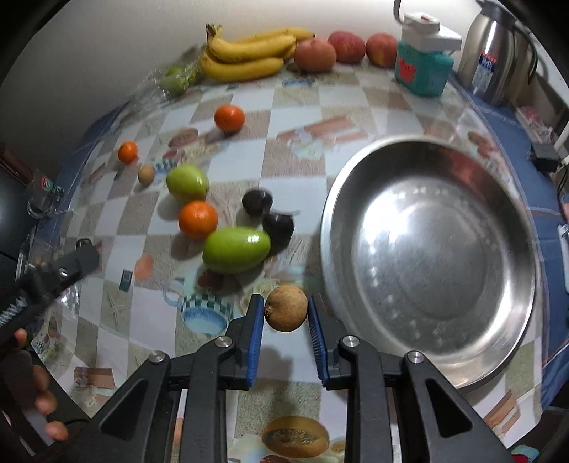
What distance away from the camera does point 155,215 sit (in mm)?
226

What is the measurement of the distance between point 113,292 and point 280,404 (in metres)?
0.22

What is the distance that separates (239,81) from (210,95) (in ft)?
0.19

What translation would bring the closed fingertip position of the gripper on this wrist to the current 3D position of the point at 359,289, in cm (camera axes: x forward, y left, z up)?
(3.1, -5.8, 0.2)

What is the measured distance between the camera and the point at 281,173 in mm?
215

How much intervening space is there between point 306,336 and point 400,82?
0.40 meters

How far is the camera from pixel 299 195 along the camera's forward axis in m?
0.20

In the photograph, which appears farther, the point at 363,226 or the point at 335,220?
the point at 363,226

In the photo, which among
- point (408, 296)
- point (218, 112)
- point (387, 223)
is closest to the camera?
point (408, 296)

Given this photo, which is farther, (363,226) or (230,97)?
(230,97)

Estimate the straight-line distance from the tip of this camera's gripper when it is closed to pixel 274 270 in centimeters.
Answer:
5.4

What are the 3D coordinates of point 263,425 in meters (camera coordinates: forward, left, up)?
(0.131, 0.016, -0.145)

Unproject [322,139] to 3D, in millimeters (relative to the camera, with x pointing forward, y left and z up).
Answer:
(223, -44, 118)

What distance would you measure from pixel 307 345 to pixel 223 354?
100 mm

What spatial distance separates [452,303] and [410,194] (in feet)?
0.37

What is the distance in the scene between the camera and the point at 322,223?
0.15 metres

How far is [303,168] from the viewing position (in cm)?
21.3

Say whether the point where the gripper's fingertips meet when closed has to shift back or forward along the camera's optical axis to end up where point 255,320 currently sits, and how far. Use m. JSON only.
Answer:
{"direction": "back", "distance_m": 0.033}

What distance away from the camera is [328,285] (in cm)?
13.8

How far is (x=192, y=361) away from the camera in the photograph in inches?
2.64

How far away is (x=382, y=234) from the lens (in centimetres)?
17.6

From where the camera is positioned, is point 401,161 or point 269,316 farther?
point 401,161

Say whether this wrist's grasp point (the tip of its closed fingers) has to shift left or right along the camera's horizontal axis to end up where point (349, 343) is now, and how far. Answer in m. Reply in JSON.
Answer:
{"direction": "right", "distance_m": 0.025}

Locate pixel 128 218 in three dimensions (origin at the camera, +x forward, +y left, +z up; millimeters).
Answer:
(234, 203, 35)

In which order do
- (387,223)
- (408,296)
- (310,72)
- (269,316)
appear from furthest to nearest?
(310,72), (387,223), (408,296), (269,316)

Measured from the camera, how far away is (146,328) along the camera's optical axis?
177mm

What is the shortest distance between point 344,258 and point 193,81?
44.5 centimetres
